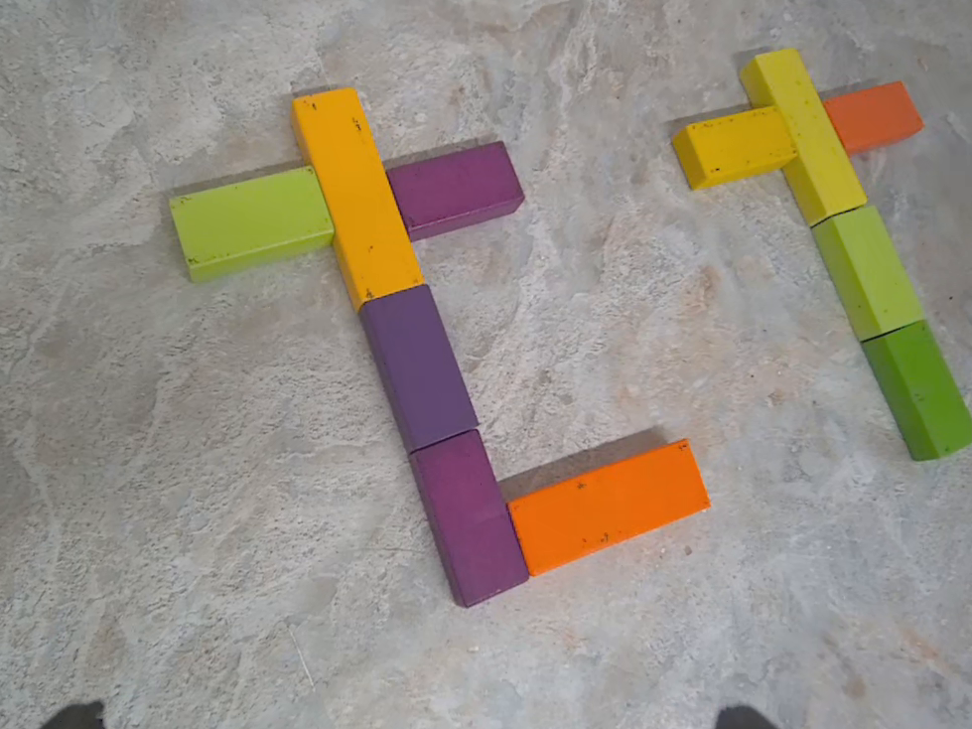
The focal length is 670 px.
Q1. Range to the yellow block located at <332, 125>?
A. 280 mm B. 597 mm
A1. A. 280 mm

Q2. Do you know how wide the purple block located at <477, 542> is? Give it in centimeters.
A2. 3.0 cm

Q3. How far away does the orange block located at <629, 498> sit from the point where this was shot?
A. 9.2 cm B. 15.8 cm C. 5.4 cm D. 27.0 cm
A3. D. 27.0 cm

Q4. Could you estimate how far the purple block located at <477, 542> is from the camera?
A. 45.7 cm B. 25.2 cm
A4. B. 25.2 cm

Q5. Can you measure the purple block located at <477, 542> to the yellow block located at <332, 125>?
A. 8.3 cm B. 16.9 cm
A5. B. 16.9 cm

